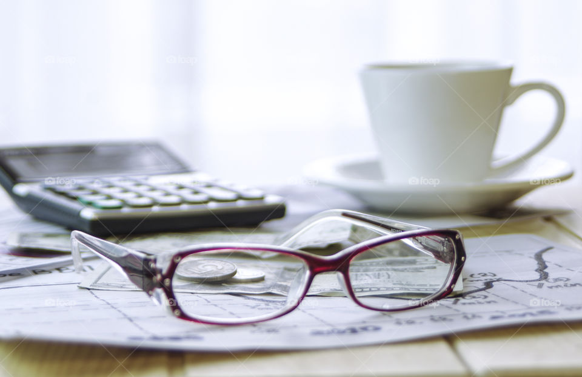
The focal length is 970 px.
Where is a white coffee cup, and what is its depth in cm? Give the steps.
Pixel: (444, 119)
Opposite edges: (371, 121), (564, 112)
Span in pixels = sqrt((564 - 371)^2 + (121 - 112)^2) = 193 px
Physical span: about 10.6 cm
Distance from the camera = focal length * physical span / span in pixels = 970 * 10.6 / 193 = 53.3 cm
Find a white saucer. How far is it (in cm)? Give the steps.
Pixel: (433, 193)
Opposite edges: (304, 173), (567, 178)
Span in pixels = sqrt((567 - 304)^2 + (178 - 173)^2) = 263 px
Physical span: about 14.3 cm
Distance from the camera = focal length * physical span / span in pixels = 970 * 14.3 / 263 = 52.7 cm
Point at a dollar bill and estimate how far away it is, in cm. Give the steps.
Pixel: (322, 284)
Opposite edges: (82, 284), (461, 284)
Span in pixels = 461 - 82 = 379 px
Physical span: about 15.5 cm
Distance from the camera = focal length * physical span / span in pixels = 970 * 15.5 / 379 = 39.7 cm
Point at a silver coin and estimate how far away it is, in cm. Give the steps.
Pixel: (205, 270)
Opposite edges: (176, 271), (236, 269)
Span in pixels = sqrt((236 - 176)^2 + (271 - 269)^2) = 60 px
Physical span: about 2.5 cm
Distance from the camera = focal length * physical span / span in pixels = 970 * 2.5 / 60 = 40.4 cm
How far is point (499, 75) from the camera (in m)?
0.515
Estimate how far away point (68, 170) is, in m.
0.559
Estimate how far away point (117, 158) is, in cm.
59.1
